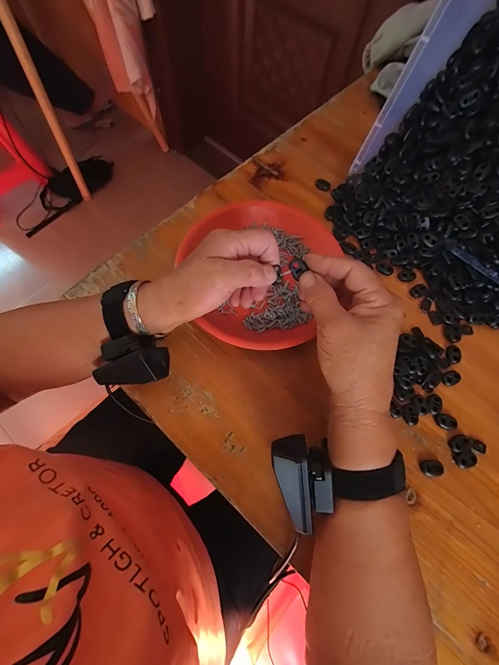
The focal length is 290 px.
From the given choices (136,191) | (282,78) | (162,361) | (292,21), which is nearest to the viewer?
(162,361)

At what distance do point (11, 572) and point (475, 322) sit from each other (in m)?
0.478

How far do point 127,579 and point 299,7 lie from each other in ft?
4.290

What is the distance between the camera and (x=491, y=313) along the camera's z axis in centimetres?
35.4

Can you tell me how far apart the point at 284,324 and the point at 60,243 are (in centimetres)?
146.1

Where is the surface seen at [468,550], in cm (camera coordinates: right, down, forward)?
(20.4, 20.4, 27.5)

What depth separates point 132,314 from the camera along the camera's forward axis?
0.251m

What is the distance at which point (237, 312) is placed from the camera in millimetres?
346

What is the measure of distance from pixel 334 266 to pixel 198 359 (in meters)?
0.174

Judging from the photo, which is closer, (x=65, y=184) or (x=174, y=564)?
(x=174, y=564)

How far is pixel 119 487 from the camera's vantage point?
290 mm

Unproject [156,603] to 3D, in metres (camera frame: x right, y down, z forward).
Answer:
(-0.065, 0.191, 0.207)

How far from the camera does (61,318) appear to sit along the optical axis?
0.912 feet

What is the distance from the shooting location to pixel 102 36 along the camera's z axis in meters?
1.047

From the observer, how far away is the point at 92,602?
0.187 meters

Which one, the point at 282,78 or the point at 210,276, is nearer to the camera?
the point at 210,276

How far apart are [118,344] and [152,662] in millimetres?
211

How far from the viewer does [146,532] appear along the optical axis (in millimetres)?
267

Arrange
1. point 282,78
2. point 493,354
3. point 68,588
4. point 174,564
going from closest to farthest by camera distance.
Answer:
point 68,588
point 174,564
point 493,354
point 282,78

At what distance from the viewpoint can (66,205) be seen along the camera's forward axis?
4.435 ft

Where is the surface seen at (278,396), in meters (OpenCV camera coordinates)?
(0.031, 0.069, 0.317)

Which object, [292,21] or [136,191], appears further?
[136,191]

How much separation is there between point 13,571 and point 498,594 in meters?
0.387
